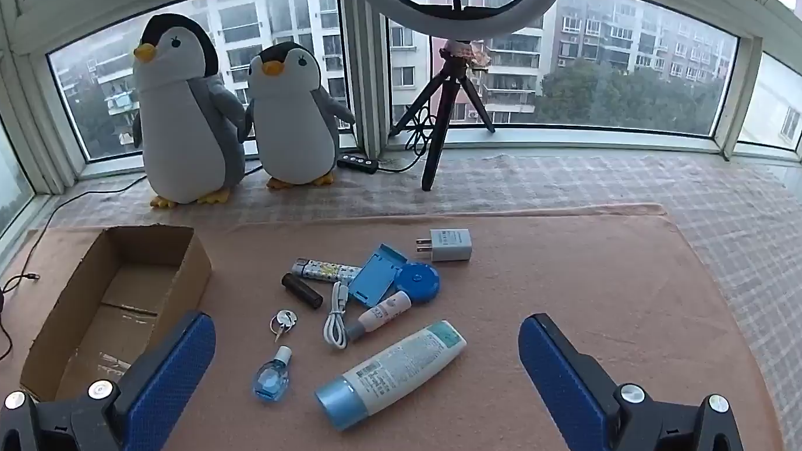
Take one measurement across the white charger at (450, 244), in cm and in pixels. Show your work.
Actual span ≈ 6.6 cm
Edges: (416, 246), (471, 244)
Apparent span = √((471 − 416)² + (246 − 244)²) = 55 px
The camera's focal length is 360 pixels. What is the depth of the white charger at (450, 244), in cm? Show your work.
Depth = focal length × actual span / apparent span = 360 × 6.6 / 55 = 43.2 cm
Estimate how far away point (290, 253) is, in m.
0.44
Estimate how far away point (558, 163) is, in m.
0.56
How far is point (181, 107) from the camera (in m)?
0.46
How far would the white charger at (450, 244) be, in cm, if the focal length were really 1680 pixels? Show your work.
Depth = focal length × actual span / apparent span = 1680 × 6.6 / 55 = 201.6 cm
